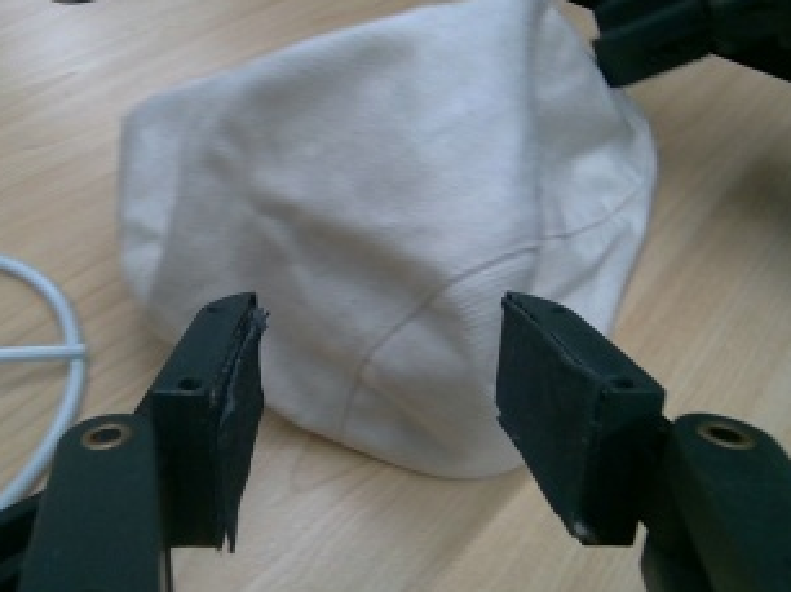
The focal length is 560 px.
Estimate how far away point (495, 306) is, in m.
0.150
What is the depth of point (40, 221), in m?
0.254
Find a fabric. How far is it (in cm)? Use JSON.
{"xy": [396, 174], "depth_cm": 16.1}
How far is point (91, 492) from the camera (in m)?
0.059
